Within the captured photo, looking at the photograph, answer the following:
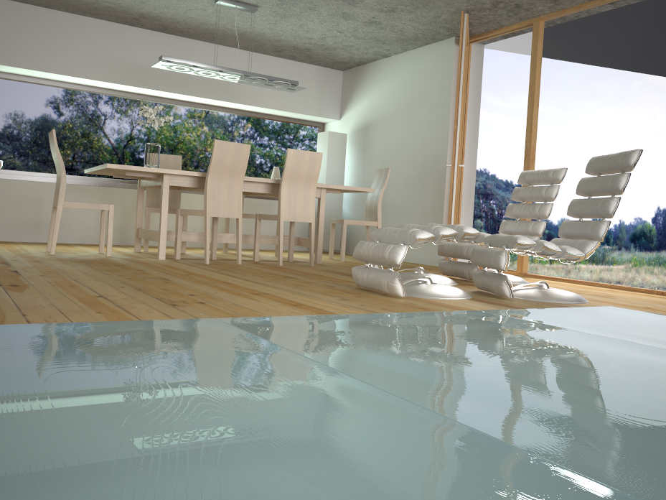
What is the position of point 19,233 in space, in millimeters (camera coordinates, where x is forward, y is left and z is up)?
(6603, 3254, 169)

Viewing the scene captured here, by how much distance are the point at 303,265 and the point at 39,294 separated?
3.05 metres

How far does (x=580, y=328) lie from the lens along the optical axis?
2.85 meters

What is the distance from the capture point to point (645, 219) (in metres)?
5.03

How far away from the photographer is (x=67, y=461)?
1022 millimetres

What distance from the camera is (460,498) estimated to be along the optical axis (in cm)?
98

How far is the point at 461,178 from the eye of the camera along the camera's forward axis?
6828 mm

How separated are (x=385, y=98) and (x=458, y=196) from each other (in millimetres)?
1738

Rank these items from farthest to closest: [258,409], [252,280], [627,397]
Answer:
1. [252,280]
2. [627,397]
3. [258,409]

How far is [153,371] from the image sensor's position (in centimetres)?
163

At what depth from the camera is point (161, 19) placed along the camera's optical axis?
671 centimetres

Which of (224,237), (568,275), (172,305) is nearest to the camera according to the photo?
(172,305)

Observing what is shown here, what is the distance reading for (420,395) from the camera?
1553 mm

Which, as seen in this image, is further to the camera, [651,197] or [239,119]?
[239,119]

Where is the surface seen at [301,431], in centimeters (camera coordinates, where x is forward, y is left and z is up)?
(124, 6, -35)

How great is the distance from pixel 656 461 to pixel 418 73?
6.48 meters

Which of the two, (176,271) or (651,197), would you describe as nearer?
(176,271)

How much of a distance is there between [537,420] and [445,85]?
5.87 metres

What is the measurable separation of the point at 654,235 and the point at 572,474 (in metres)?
4.42

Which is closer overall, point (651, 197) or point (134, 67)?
point (651, 197)

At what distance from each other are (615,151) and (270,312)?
378 cm

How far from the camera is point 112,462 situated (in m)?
1.03

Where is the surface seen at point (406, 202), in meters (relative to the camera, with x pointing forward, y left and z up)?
(7.32, -0.85, 0.54)
